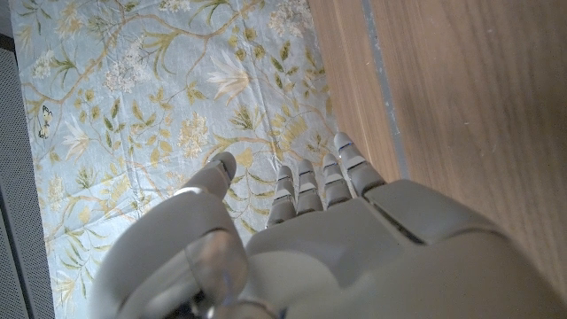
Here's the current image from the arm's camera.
What's the distance to the surface at (x=453, y=29) from the camera position?
13.5 cm
How far does the surface at (x=82, y=223) lie from the point of view of this shot?
49.8 cm
Camera-to-surface at (x=509, y=148) range?
11.8 cm
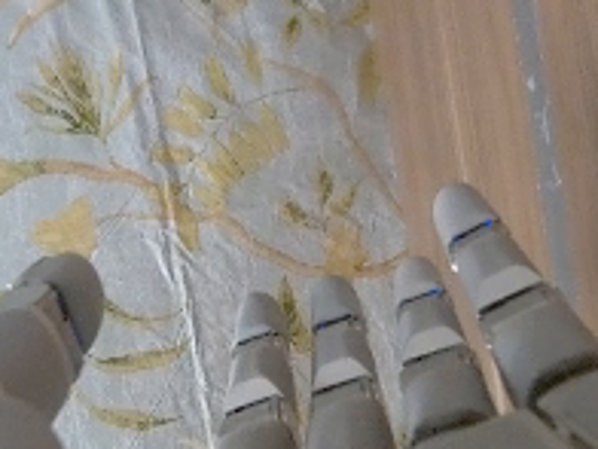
What's the distance to the surface at (x=501, y=126) from the camera position?
29.9 cm
How far does the surface at (x=541, y=4) lie from the point of view of this shot?
24.7 cm
Camera-to-surface at (x=254, y=239) range?
47.1 cm
